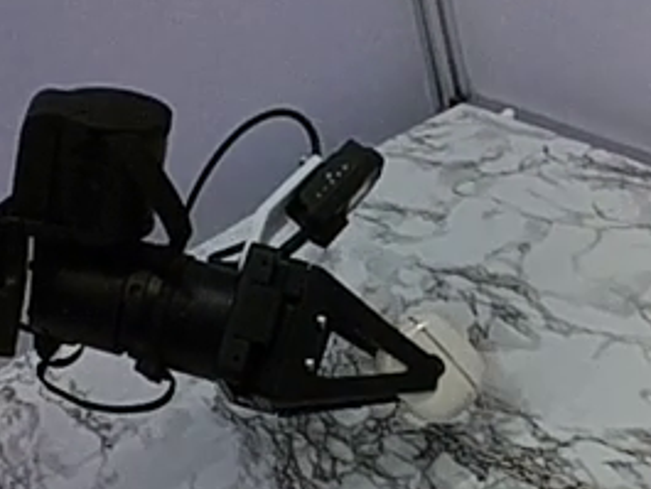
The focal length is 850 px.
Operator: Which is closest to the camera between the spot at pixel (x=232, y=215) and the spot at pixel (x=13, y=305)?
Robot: the spot at pixel (x=13, y=305)
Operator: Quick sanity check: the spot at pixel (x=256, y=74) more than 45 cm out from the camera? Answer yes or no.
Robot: yes
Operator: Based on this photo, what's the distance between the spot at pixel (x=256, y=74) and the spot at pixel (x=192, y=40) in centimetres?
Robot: roughly 7.6 cm
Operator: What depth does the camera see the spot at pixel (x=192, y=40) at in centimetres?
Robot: roughly 76.4 cm
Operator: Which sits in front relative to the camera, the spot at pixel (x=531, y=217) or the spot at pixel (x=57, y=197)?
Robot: the spot at pixel (x=57, y=197)
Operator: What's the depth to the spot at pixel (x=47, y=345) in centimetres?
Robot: roughly 42.0 cm
